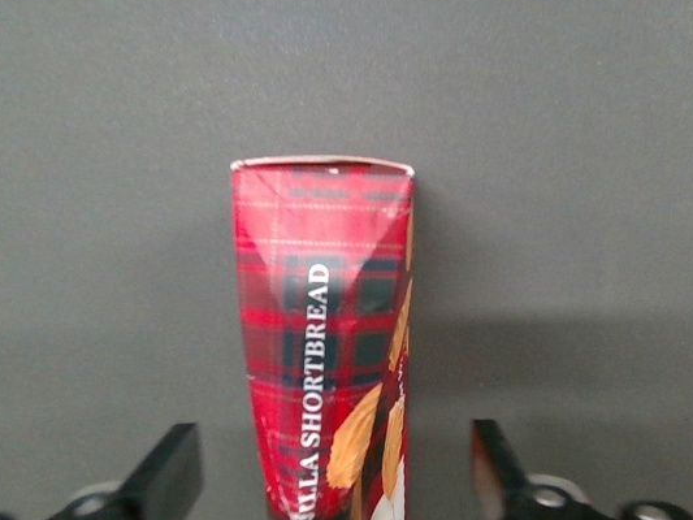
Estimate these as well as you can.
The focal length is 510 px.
the spot at (x=154, y=56) distance from lens (cm): 21.2
camera depth of the spot at (x=297, y=109) (cm): 21.1
the spot at (x=107, y=229) distance to camera (cm): 22.4
point-to-point distance the spot at (x=297, y=109)–the spot at (x=472, y=118) (cm): 7.3
the spot at (x=472, y=118) z-depth (cm): 20.6
the spot at (x=501, y=510) distance to camera (cm): 11.1
point-to-point distance the spot at (x=107, y=229)–the spot at (x=411, y=59) (cm): 14.8
dist the spot at (x=154, y=56) to the spot at (x=501, y=510) (cm): 20.7
